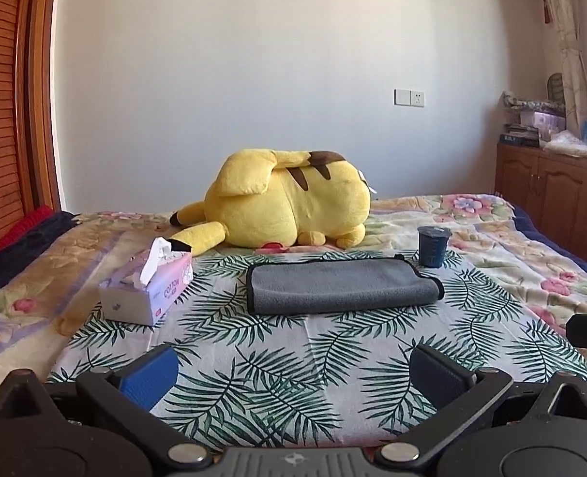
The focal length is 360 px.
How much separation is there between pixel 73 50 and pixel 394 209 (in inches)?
70.55

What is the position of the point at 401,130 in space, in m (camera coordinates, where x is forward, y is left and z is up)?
(1.760, -0.559, 0.568)

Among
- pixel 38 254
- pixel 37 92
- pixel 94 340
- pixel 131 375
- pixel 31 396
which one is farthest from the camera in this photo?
pixel 37 92

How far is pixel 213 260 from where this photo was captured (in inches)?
26.75

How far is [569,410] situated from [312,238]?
29.29 inches

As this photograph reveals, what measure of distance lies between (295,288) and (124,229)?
567 millimetres

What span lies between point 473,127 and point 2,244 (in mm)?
2112

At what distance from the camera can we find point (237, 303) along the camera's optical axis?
0.518m

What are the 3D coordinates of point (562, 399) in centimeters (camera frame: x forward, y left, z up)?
(7.1, -7.5, -4.3)

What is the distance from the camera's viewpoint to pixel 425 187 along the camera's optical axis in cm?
186.0

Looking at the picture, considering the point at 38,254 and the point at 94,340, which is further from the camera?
the point at 38,254

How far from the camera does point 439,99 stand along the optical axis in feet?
5.627

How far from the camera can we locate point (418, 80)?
66.12 inches

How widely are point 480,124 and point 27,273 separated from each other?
209.9 centimetres

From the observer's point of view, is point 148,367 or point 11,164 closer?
point 148,367

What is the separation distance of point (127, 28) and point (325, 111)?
3.699 ft

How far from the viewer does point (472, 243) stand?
2.714 feet

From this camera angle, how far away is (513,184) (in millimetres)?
1684

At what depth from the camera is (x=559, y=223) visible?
133.2cm

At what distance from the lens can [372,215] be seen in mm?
1039

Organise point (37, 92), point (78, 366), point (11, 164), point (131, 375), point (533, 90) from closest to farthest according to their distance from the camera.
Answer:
point (131, 375) → point (78, 366) → point (11, 164) → point (37, 92) → point (533, 90)

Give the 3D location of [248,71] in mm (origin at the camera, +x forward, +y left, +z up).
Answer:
(1620, 221, 820)

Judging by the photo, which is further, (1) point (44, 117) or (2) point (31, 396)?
(1) point (44, 117)
